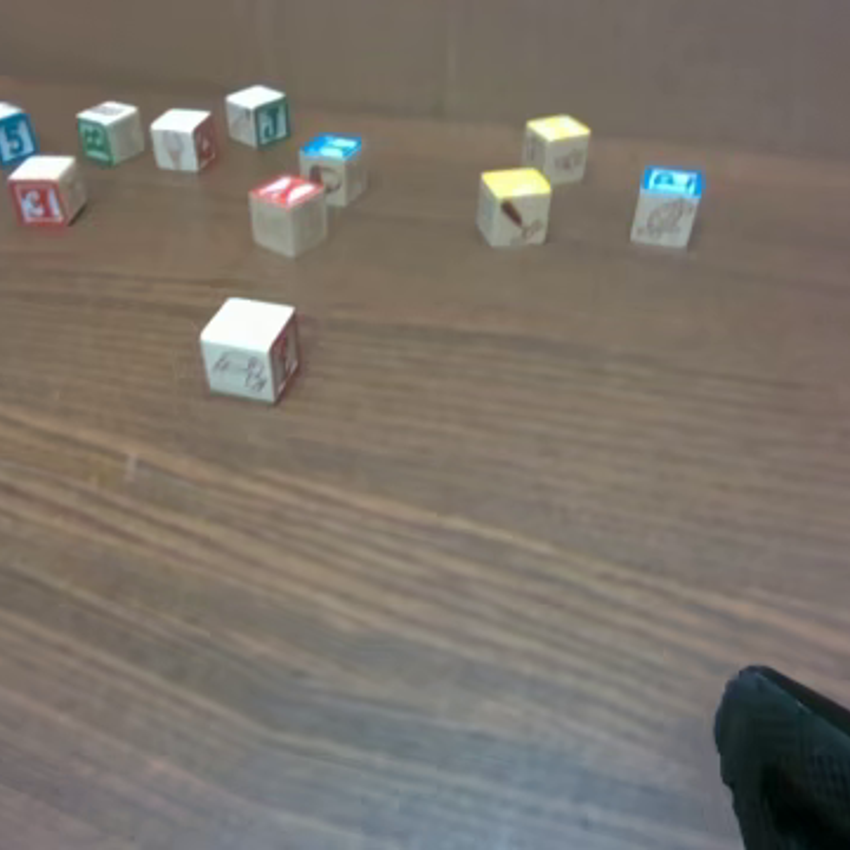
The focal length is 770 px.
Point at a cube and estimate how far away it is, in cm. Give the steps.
Pixel: (249, 341)
Edges: (202, 341), (298, 357)
Span in pixels = √((298 − 202)² + (357 − 341)²) = 97 px
Physical span ≈ 4.1 cm
Depth = focal length × physical span ÷ span in pixels = 770 × 4.1 ÷ 97 = 32.5 cm
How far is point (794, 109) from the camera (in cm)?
48.2
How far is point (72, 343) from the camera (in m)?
0.359
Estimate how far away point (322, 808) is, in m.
0.198
